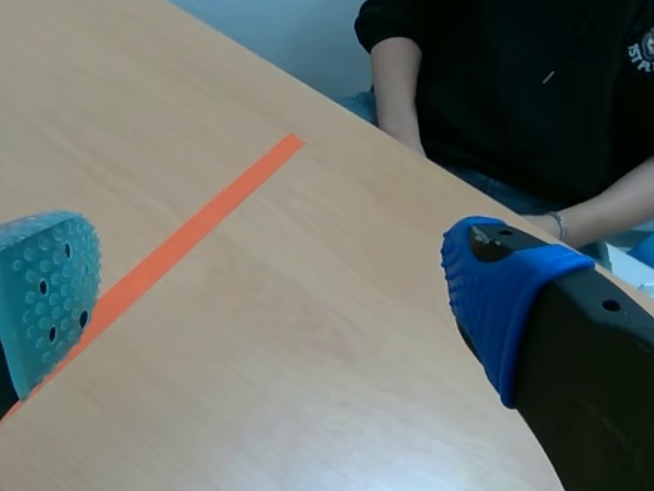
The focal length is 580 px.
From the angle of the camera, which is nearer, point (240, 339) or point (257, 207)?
point (240, 339)

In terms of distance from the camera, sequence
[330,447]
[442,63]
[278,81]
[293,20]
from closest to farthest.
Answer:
[330,447] < [278,81] < [442,63] < [293,20]

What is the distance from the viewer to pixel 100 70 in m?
0.556

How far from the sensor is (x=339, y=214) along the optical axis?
542 millimetres

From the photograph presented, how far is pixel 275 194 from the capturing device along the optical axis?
531 mm

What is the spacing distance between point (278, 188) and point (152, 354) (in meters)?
0.205

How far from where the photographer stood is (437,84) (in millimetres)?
839

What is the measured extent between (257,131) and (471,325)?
48.6cm

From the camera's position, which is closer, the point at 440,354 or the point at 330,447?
the point at 330,447

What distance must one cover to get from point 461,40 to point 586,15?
0.552ft

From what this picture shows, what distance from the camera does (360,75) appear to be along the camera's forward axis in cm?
112.7

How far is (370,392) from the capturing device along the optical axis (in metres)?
0.432

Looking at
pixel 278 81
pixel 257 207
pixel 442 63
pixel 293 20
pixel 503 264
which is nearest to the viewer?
pixel 503 264

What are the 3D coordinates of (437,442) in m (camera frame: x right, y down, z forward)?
(0.080, 0.142, 0.424)

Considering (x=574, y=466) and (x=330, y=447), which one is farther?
(x=330, y=447)

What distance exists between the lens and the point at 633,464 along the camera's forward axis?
0.078 m

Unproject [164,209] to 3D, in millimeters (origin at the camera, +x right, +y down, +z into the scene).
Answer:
(-133, -30, 474)

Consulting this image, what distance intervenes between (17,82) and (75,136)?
0.269 feet

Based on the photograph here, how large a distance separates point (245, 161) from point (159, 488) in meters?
0.300

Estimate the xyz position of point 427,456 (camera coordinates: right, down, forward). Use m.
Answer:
(0.071, 0.148, 0.414)

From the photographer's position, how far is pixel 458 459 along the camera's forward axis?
1.381ft

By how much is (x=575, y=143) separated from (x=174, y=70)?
0.536 meters

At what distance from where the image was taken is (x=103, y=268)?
421 mm
